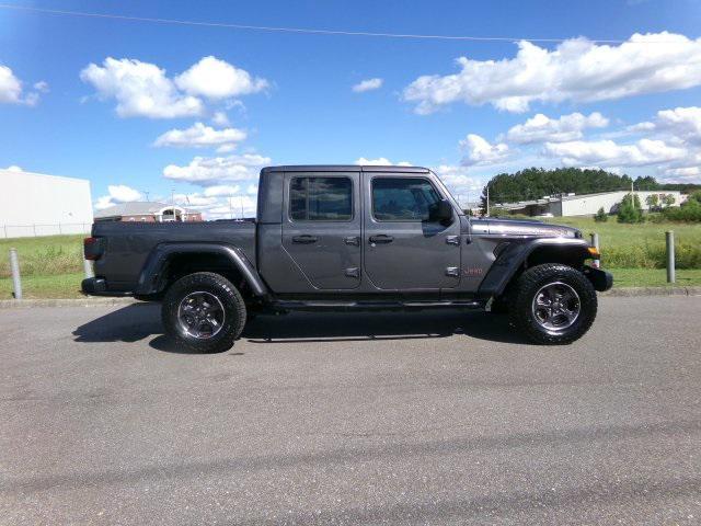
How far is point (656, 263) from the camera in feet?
42.7

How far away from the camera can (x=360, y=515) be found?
2662 millimetres

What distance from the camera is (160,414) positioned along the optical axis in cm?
406

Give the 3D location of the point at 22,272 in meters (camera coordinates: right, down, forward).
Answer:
(-8.86, 0.25, 14.31)

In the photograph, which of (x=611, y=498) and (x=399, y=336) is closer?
(x=611, y=498)

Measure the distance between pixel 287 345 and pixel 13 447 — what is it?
2943 millimetres

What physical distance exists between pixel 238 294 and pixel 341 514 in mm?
3359

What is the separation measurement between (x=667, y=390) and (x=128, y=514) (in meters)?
4.01

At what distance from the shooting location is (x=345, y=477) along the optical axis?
3041 mm

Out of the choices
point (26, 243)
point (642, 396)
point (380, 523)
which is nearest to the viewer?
point (380, 523)

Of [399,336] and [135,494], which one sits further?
[399,336]

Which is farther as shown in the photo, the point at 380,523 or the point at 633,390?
the point at 633,390

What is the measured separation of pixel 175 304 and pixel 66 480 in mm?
2744

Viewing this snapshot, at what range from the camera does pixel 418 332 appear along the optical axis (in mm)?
6492

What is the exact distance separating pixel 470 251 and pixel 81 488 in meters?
4.18

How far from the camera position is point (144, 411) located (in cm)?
414

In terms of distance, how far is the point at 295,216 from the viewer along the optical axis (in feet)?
18.9

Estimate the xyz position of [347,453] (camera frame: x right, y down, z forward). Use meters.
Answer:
(-0.02, 1.20, 3.33)

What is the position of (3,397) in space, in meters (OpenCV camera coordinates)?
(-2.99, 1.16, 4.57)

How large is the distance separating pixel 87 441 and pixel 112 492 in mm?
833

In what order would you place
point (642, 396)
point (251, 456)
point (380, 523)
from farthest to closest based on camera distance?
point (642, 396), point (251, 456), point (380, 523)

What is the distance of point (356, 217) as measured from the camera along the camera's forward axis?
572 centimetres

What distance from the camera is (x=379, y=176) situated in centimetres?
581
